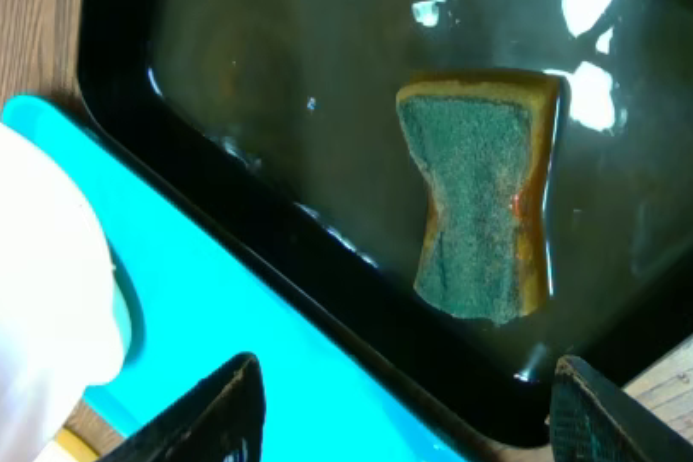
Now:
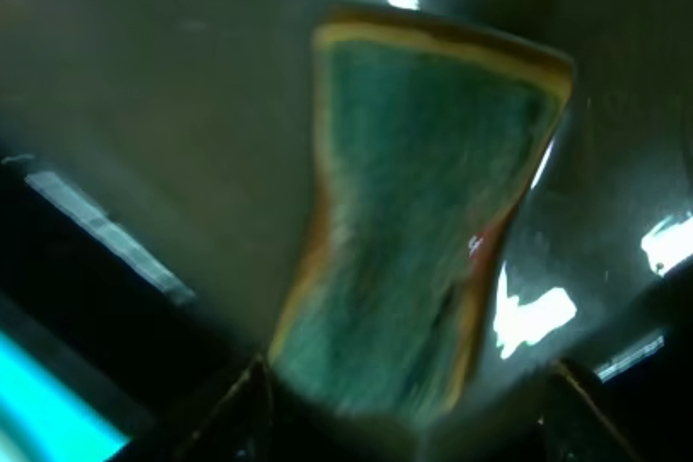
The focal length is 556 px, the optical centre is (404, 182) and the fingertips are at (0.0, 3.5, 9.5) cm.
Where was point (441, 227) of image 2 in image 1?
[482, 194]
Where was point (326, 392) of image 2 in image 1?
[443, 308]
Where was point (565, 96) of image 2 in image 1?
[543, 105]
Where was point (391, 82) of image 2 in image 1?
[435, 115]
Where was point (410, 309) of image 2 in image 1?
[474, 248]
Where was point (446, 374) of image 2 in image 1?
[514, 290]
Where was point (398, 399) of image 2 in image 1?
[487, 308]
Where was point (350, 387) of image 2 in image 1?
[456, 304]
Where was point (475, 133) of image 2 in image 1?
[484, 137]
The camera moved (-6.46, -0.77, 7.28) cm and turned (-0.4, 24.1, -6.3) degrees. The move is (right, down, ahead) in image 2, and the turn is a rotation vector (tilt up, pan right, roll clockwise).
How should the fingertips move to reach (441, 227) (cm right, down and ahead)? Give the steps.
Match in image 1: (482, 194)
Lens distortion: small
Without the rotation = (482, 194) rotated by (0.4, -24.1, 6.3) degrees = (242, 186)
Shift in x = 242 - 441 = -199 px
Pixels from centre = 242 - 404 = -162 px
Depth = (focal length * move right - pixels from centre * move ahead) / shift = (556 * (-6.46) - (-162) * 7.28) / (-199) = (-3591.76 - (-1179.36)) / (-199) = -2412.4 / (-199) = 12.1 cm
Right of the camera = (x - centre x) * depth / focal length = (441 - 404) * 12.1 / 556 = 0.8 cm
Down from the camera = (y - centre y) * depth / focal length = (227 - 182) * 12.1 / 556 = 1.0 cm
From the fingertips = (right, down, depth) - fingertips = (0.8, 1.0, 12.1) - (0.0, 3.5, 9.5) = (0.8, -2.5, 2.6) cm
If I closed now, would that point be between the fingertips? no
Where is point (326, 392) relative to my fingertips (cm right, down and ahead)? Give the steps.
Match in image 1: (443, 308)
Lens distortion: small
Without the rotation = (443, 308) rotated by (0.4, -24.1, 6.3) degrees = (186, 302)
Shift in x = 186 - 326 = -140 px
Pixels from centre = 186 - 404 = -218 px
Depth = (focal length * move right - pixels from centre * move ahead) / shift = (556 * (-6.46) - (-218) * 7.28) / (-140) = (-3591.76 - (-1587.04)) / (-140) = -2004.72 / (-140) = 14.3 cm
Right of the camera = (x - centre x) * depth / focal length = (326 - 404) * 14.3 / 556 = -2.0 cm
Down from the camera = (y - centre y) * depth / focal length = (392 - 182) * 14.3 / 556 = 5.4 cm
From the fingertips = (right, down, depth) - fingertips = (-2.0, 5.4, 14.3) - (0.0, 3.5, 9.5) = (-2.0, 1.9, 4.8) cm
If I closed now, would that point be between the fingertips? no
